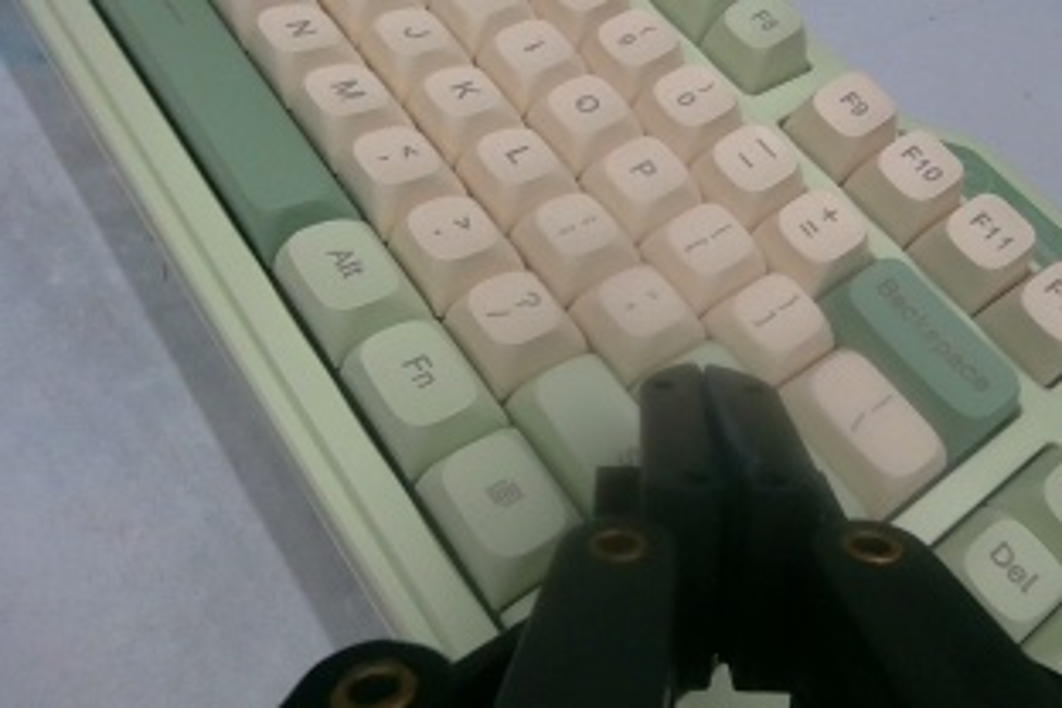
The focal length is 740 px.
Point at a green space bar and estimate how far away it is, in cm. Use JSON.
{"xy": [270, 178], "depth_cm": 12.5}
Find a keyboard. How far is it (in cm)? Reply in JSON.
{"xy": [502, 202], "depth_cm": 13.2}
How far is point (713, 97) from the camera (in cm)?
14.6
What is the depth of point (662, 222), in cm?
13.6
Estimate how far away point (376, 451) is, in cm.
11.2
